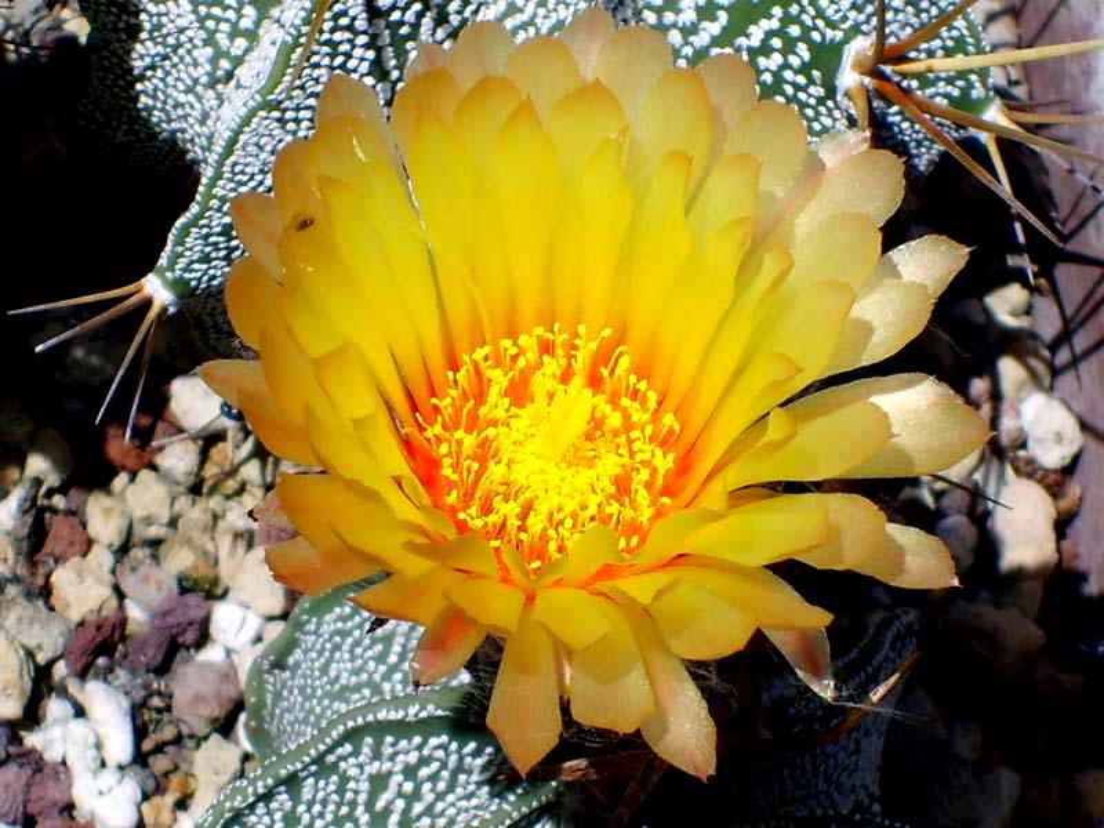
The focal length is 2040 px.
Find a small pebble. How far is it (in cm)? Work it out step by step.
Position in the image: (1024, 529)
Edges: (1019, 478), (1028, 573)
Apparent size = √((1028 - 1019)² + (573 - 478)²) = 95 px
True size ≈ 1.2 cm
Depth = focal length · true size / apparent size = 2040 · 1.2 / 95 = 25.8 cm
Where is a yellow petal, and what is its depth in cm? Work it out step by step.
Position in the image: (527, 213)
Edges: (525, 105), (530, 329)
Apparent size = √((530 - 525)² + (329 - 105)²) = 224 px
True size ≈ 1.9 cm
Depth = focal length · true size / apparent size = 2040 · 1.9 / 224 = 17.3 cm
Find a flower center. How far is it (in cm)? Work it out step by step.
Position in the image: (552, 445)
Edges: (420, 422), (674, 461)
Apparent size = √((674 - 420)² + (461 - 422)²) = 257 px
True size ≈ 2.4 cm
Depth = focal length · true size / apparent size = 2040 · 2.4 / 257 = 19.1 cm
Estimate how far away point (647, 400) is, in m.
0.19
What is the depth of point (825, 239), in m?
0.17
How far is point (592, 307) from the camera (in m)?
0.18
